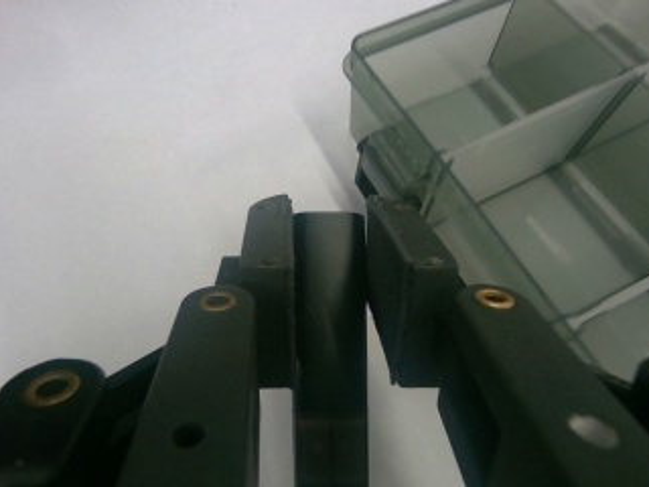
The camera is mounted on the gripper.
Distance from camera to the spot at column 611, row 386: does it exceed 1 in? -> Yes.
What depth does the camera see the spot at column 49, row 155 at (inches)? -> 6.5
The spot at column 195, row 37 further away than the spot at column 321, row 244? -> Yes.
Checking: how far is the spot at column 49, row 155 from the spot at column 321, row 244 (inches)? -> 5.1
